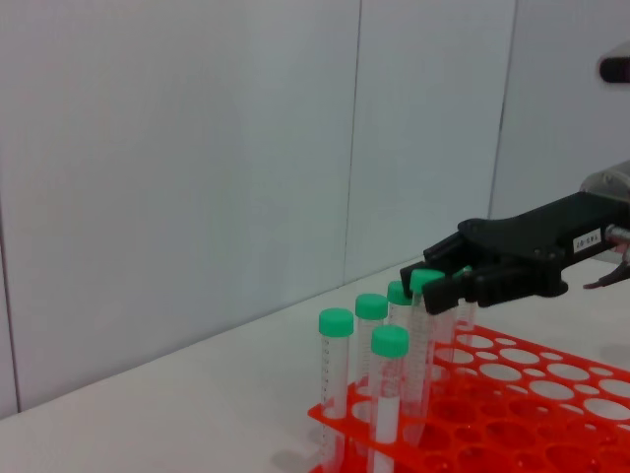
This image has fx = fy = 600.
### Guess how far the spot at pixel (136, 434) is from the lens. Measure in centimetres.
Approx. 42.1 centimeters

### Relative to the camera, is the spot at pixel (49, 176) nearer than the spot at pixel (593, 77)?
Yes

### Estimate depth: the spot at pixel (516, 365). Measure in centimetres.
Approx. 43.7 centimeters

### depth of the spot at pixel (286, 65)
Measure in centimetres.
Approx. 58.0 centimeters

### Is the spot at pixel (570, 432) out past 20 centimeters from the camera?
Yes

